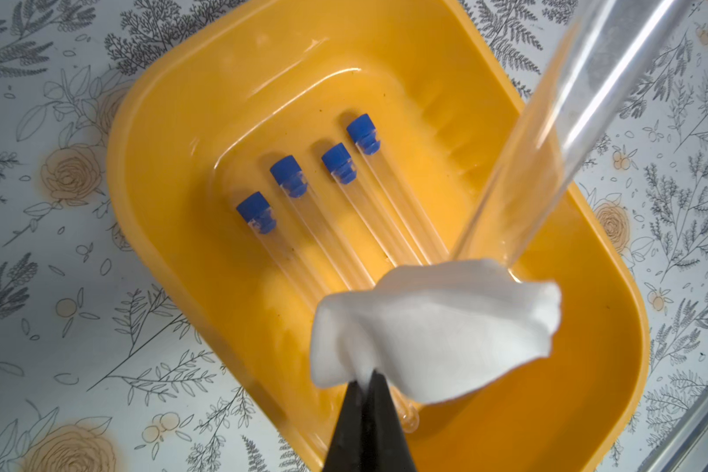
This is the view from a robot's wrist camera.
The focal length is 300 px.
Q: If I want the fingers aimed exactly at the yellow tray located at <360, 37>, how do I shift them without going forward?
A: Go 1 millimeter to the left and 99 millimeters up.
Q: Forward gap along the tool axis between gripper tips and the test tube located at <363, 130>?
A: Roughly 113 millimeters.
Q: Is the gripper's aim off the test tube located at <363, 130> by no more than 40 millimeters? (yes/no)
A: no
